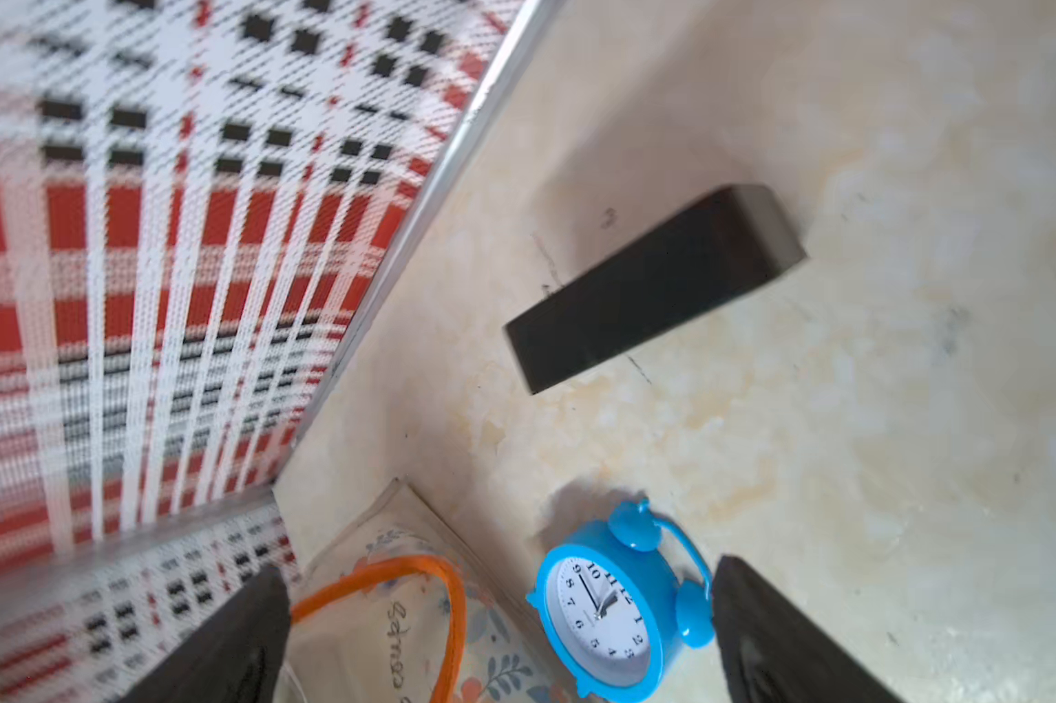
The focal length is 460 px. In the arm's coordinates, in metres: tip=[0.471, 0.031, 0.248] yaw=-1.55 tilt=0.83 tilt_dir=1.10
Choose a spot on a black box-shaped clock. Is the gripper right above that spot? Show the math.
Black box-shaped clock: pixel (651, 285)
Where the gripper would land: (783, 396)
Gap right in the image ≈ -0.032 m
Gap up in the image ≈ 0.059 m
Image right, in the arm's axes = (cos(yaw), sin(yaw)) = (cos(-1.55), sin(-1.55)) = (0.021, -1.000)
Image up, in the arm's axes = (-sin(yaw), cos(yaw)) = (1.000, 0.021)
Move = gap right × image right + gap up × image up = -0.032 × (0.021, -1.000) + 0.059 × (1.000, 0.021) = (0.058, 0.033) m
New position = tip + move = (0.471, 0.031) + (0.058, 0.033) = (0.529, 0.064) m
Length of the move = √(0.058² + 0.033²) = 0.067 m
Lined up (within 0.02 m)? 0.067 ≥ 0.02, so no
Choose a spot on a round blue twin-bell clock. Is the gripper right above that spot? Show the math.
Round blue twin-bell clock: pixel (608, 620)
Where the gripper would land: (783, 396)
Gap right in the image ≈ -0.096 m
Gap up in the image ≈ -0.168 m
Image right, in the arm's axes = (cos(yaw), sin(yaw)) = (cos(-1.55), sin(-1.55)) = (0.021, -1.000)
Image up, in the arm's axes = (-sin(yaw), cos(yaw)) = (1.000, 0.021)
Move = gap right × image right + gap up × image up = -0.096 × (0.021, -1.000) + (-0.168) × (1.000, 0.021) = (-0.170, 0.092) m
New position = tip + move = (0.471, 0.031) + (-0.170, 0.092) = (0.301, 0.123) m
Length of the move = √((-0.170)² + 0.092²) = 0.193 m
Lined up (within 0.02 m)? 0.193 ≥ 0.02, so no
